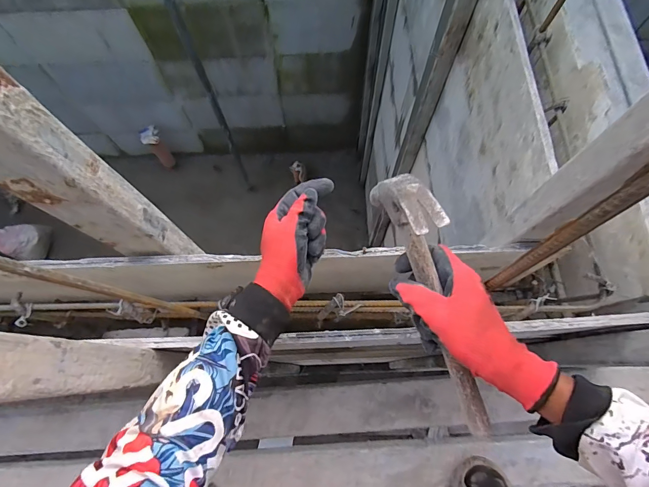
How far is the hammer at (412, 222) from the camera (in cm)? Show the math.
Edge pixels: (378, 182), (488, 436)
Physical span across the view ≈ 27.0 cm
Apparent span = √((488 − 378)² + (436 − 182)²) = 277 px
Focal length ≈ 360 px
Depth = focal length × physical span ÷ apparent span = 360 × 27.0 ÷ 277 = 35.1 cm
